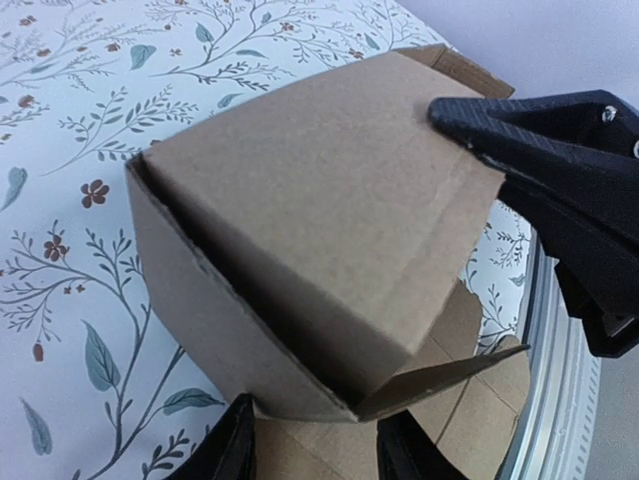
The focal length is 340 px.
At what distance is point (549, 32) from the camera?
1.331 feet

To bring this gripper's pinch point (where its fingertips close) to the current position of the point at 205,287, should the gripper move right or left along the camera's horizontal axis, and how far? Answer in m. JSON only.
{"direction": "left", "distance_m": 0.022}

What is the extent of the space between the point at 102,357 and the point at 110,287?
33 mm

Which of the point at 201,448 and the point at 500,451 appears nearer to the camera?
the point at 201,448

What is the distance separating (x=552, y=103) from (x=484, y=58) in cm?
54.5

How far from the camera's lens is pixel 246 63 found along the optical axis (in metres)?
0.240

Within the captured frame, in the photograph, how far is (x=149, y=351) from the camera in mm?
133

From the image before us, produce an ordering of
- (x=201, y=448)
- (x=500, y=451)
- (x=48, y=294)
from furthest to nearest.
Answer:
(x=500, y=451) > (x=48, y=294) > (x=201, y=448)

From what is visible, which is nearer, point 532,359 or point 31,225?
point 31,225

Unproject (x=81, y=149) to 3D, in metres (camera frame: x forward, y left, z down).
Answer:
(0.157, 0.133, -0.048)

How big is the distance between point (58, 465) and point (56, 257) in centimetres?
9.6

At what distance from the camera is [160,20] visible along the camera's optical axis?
227mm

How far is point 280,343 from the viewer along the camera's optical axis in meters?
0.057

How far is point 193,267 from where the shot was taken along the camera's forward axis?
0.200 ft

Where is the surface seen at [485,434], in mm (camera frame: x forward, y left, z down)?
(177, -111, 130)

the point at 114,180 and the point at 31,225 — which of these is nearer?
the point at 31,225

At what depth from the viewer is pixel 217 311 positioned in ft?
0.217

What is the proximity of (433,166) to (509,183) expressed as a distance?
0.076 ft

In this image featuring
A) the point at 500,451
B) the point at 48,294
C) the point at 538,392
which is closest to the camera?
the point at 48,294

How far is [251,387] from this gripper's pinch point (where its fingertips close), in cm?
2.2

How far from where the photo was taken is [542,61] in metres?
0.446

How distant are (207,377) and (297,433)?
1.91 inches

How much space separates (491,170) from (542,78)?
0.594 m

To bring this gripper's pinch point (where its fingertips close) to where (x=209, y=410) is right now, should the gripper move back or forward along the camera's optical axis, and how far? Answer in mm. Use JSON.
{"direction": "forward", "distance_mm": 39}

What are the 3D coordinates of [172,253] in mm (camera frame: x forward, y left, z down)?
(66, 30, 4)

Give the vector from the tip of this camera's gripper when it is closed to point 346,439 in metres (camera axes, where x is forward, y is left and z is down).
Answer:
(0.053, -0.015, 0.047)

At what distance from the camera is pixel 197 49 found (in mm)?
227
